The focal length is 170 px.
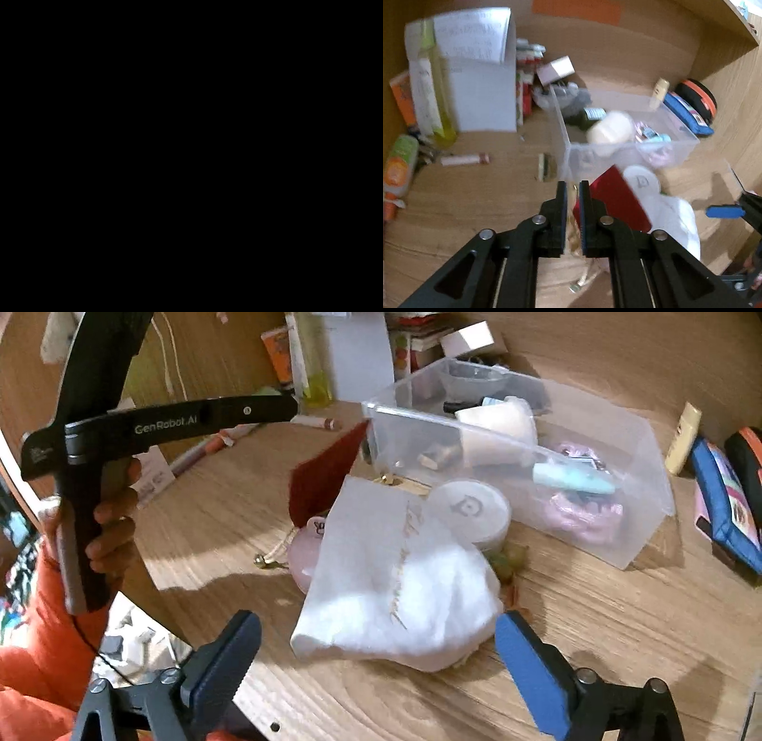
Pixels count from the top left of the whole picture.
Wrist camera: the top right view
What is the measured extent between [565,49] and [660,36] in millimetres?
271

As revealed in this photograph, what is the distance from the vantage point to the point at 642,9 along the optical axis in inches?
11.33

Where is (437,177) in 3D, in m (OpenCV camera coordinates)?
(-0.207, 0.039, 0.202)

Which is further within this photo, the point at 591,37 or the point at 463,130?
the point at 591,37

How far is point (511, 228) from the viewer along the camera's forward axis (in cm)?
18.3

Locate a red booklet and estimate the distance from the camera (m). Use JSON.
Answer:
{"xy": [617, 202], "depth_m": 0.146}

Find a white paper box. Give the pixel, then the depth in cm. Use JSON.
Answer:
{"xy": [482, 73], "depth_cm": 22.0}

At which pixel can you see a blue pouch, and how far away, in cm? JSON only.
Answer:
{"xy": [687, 113], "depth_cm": 37.8}

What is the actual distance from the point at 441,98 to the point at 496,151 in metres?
0.13

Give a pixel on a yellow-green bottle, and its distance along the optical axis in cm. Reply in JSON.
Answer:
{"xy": [434, 87], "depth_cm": 18.0}

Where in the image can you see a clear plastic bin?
(628, 143)

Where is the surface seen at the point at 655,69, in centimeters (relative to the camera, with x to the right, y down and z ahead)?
(24.5, -24.5, 42.2)

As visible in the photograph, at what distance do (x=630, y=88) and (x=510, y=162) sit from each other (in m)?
0.39

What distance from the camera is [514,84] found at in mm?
245

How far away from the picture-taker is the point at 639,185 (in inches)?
8.84

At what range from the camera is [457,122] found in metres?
0.27

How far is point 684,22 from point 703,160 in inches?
15.88

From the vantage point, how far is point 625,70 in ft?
1.35

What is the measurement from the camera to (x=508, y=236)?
0.242ft

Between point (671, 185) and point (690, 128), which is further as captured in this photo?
point (690, 128)

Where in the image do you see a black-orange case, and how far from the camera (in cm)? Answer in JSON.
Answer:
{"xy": [698, 98], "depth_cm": 37.3}

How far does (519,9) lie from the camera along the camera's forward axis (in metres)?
0.25

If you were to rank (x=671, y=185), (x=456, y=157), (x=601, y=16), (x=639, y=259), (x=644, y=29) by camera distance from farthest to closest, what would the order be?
(x=644, y=29), (x=601, y=16), (x=671, y=185), (x=456, y=157), (x=639, y=259)
